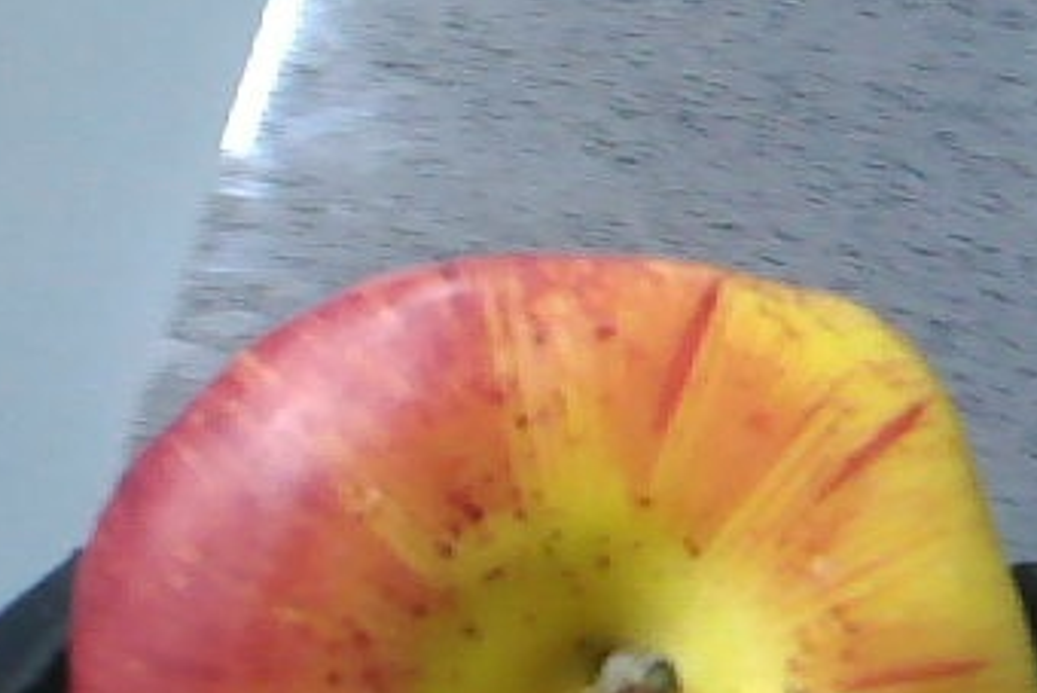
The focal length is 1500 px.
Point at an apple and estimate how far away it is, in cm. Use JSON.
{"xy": [556, 679], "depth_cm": 9.5}
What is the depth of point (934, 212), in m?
0.376
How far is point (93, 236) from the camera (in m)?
1.454
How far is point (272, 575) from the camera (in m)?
0.091
